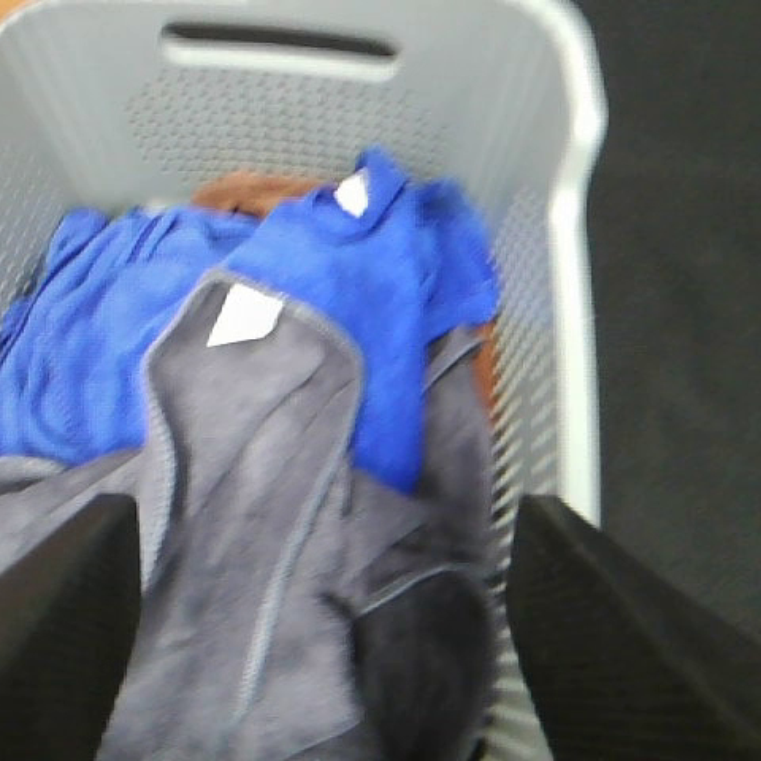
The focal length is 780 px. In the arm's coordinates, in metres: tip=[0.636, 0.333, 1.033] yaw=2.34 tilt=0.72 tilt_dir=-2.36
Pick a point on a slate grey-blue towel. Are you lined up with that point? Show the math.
Slate grey-blue towel: at (273, 557)
Spot straight below the gripper: (319, 606)
Offset right in the image ≈ -0.018 m
Offset up in the image ≈ 0.019 m
Image right, in the arm's axes = (cos(yaw), sin(yaw)) = (cos(2.34), sin(2.34)) = (-0.696, 0.718)
Image up, in the arm's axes = (-sin(yaw), cos(yaw)) = (-0.718, -0.696)
Move = offset right × image right + offset up × image up = -0.018 × (-0.696, 0.718) + 0.019 × (-0.718, -0.696) = (-0.001, -0.026) m
Goal = tip + move = (0.636, 0.333) + (-0.001, -0.026) = (0.635, 0.307) m
Distance to move = √((-0.001)² + (-0.026)²) = 0.026 m
Lined up (within 0.02 m)? 0.026 ≥ 0.02, so no
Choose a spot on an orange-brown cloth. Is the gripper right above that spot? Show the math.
Orange-brown cloth: at (252, 191)
Spot straight below the gripper: (319, 606)
Offset right in the image ≈ -0.041 m
Offset up in the image ≈ 0.231 m
Image right, in the arm's axes = (cos(yaw), sin(yaw)) = (cos(2.34), sin(2.34)) = (-0.696, 0.718)
Image up, in the arm's axes = (-sin(yaw), cos(yaw)) = (-0.718, -0.696)
Move = offset right × image right + offset up × image up = -0.041 × (-0.696, 0.718) + 0.231 × (-0.718, -0.696) = (-0.137, -0.190) m
Goal = tip + move = (0.636, 0.333) + (-0.137, -0.190) = (0.499, 0.143) m
Distance to move = √((-0.137)² + (-0.190)²) = 0.234 m
Lined up (within 0.02 m)? 0.234 ≥ 0.02, so no
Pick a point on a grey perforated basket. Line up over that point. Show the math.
Grey perforated basket: at (536, 191)
Spot straight below the gripper: (319, 606)
Offset right in the image ≈ 0.092 m
Offset up in the image ≈ 0.170 m
Image right, in the arm's axes = (cos(yaw), sin(yaw)) = (cos(2.34), sin(2.34)) = (-0.696, 0.718)
Image up, in the arm's axes = (-sin(yaw), cos(yaw)) = (-0.718, -0.696)
Move = offset right × image right + offset up × image up = 0.092 × (-0.696, 0.718) + 0.170 × (-0.718, -0.696) = (-0.186, -0.052) m
Goal = tip + move = (0.636, 0.333) + (-0.186, -0.052) = (0.450, 0.281) m
Distance to move = √((-0.186)² + (-0.052)²) = 0.193 m
Lined up to begin with (within 0.02 m)? 0.193 ≥ 0.02, so no
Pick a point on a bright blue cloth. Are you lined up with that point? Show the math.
Bright blue cloth: at (346, 278)
Spot straight below the gripper: (319, 606)
Offset right in the image ≈ 0.012 m
Offset up in the image ≈ 0.158 m
Image right, in the arm's axes = (cos(yaw), sin(yaw)) = (cos(2.34), sin(2.34)) = (-0.696, 0.718)
Image up, in the arm's axes = (-sin(yaw), cos(yaw)) = (-0.718, -0.696)
Move = offset right × image right + offset up × image up = 0.012 × (-0.696, 0.718) + 0.158 × (-0.718, -0.696) = (-0.122, -0.101) m
Goal = tip + move = (0.636, 0.333) + (-0.122, -0.101) = (0.514, 0.232) m
Distance to move = √((-0.122)² + (-0.101)²) = 0.158 m
Lined up (within 0.02 m)? 0.158 ≥ 0.02, so no
